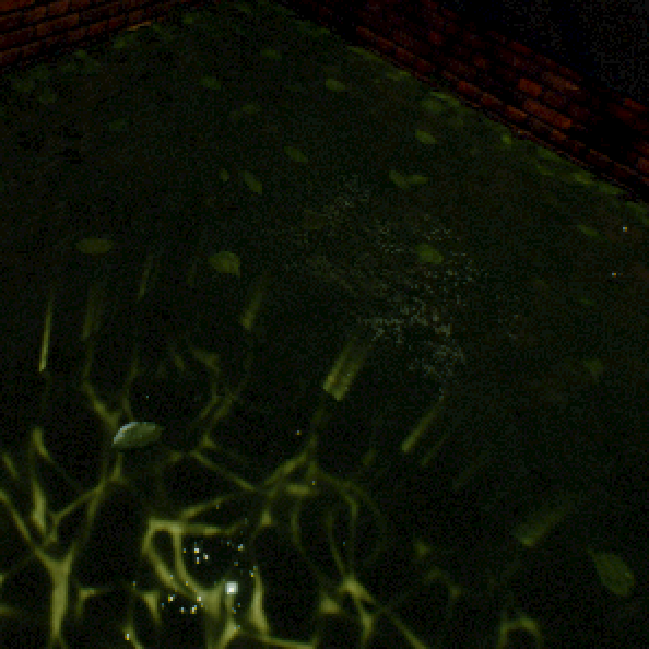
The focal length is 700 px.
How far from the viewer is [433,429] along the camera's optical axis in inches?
244

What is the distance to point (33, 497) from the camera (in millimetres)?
5487

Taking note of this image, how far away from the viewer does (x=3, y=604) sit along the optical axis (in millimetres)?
5093

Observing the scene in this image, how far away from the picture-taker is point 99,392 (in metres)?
6.08

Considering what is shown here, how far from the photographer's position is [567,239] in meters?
4.70

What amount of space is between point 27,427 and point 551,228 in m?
4.19

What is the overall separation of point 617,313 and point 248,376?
3213mm

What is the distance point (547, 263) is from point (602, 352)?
69 cm

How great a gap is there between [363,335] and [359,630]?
2.24 meters

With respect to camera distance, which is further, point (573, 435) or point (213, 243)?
point (213, 243)

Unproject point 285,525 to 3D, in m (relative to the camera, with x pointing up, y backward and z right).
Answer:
(-1.62, -6.27, -0.38)

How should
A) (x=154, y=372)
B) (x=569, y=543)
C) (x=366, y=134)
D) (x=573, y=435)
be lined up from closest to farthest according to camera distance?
(x=366, y=134) → (x=573, y=435) → (x=569, y=543) → (x=154, y=372)

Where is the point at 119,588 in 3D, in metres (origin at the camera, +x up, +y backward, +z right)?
(-1.99, -5.66, -1.62)

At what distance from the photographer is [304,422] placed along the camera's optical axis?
260 inches

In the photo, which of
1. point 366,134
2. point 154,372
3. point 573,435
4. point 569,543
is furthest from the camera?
point 154,372

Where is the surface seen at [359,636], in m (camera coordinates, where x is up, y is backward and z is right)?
(-2.33, -6.05, 0.20)

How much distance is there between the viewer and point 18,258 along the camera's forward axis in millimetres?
4344

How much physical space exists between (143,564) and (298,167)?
3.39 m

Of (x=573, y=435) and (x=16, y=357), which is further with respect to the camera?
(x=573, y=435)

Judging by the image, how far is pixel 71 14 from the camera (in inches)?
130

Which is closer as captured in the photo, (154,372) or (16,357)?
(16,357)

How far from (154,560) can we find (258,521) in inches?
35.9

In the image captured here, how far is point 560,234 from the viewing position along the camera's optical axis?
4.70 metres
